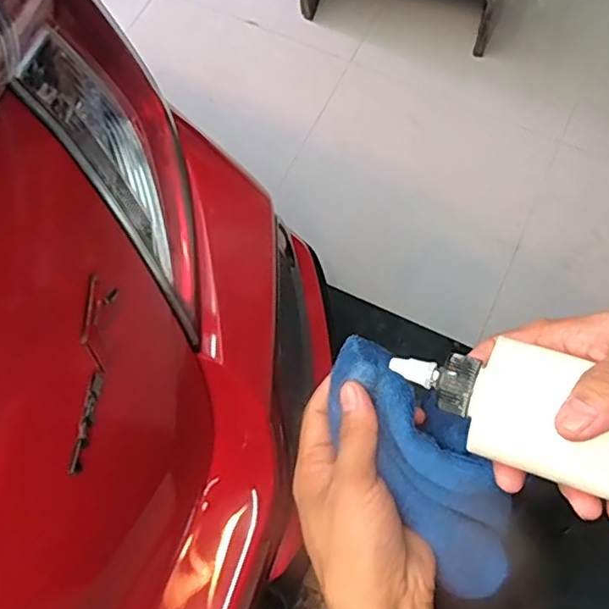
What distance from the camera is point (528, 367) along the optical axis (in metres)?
0.288

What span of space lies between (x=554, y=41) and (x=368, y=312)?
0.929 m

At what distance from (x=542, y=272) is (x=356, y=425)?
3.778 feet

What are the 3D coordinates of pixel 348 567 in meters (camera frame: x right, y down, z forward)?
(0.024, 0.135, 0.312)

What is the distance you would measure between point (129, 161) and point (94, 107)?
0.169 feet

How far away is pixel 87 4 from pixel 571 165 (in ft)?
4.102

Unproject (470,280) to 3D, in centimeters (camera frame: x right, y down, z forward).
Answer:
(41.5, -5.9, 144.6)

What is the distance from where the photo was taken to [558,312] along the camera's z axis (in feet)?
4.378

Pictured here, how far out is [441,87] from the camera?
60.52 inches

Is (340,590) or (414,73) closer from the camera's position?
(340,590)

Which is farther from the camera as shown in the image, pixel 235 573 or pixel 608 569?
pixel 235 573

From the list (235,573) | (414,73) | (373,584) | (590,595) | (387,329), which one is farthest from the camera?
(414,73)

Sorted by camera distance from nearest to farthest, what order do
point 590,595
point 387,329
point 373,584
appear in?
point 373,584 → point 590,595 → point 387,329

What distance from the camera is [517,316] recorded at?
1.315 metres

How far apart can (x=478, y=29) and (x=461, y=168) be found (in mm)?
409

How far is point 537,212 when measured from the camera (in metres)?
1.414

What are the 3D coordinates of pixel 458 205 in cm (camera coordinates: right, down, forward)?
(39.3, -25.1, 147.2)

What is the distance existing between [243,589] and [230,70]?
1.316 meters

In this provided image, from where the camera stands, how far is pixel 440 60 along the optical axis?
1551mm

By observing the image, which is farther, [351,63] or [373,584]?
[351,63]

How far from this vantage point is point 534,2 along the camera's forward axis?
1608mm

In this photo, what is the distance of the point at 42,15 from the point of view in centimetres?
50.7

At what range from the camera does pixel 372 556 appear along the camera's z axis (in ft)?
1.011
